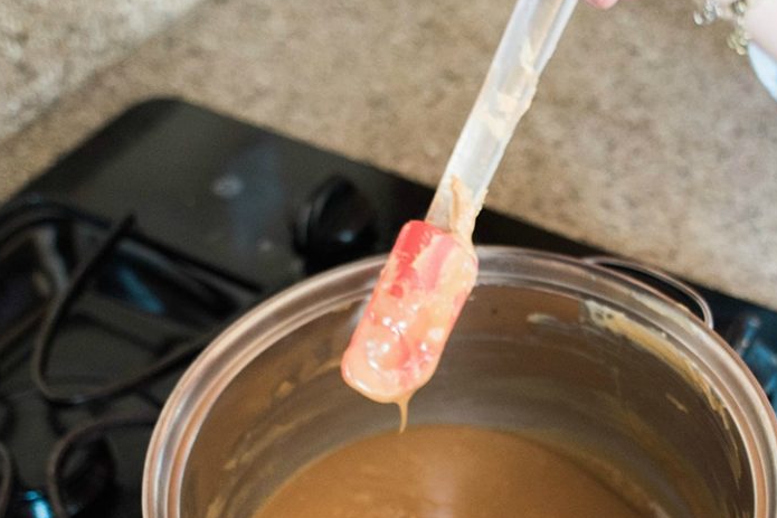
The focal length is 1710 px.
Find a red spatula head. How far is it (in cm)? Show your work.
Position in the image: (410, 312)
Edge pixels: (370, 397), (447, 231)
Size in pixels = sqrt((447 - 370)**2 + (397 - 231)**2) = 183 px
Physical size ~ 6.3 cm
Distance from the camera = focal length * physical size / size in pixels = 1710 * 6.3 / 183 = 58.9 cm
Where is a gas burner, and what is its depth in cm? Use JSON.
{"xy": [36, 508], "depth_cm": 64.3}
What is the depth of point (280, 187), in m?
0.778
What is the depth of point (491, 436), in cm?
68.3
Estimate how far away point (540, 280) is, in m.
0.628
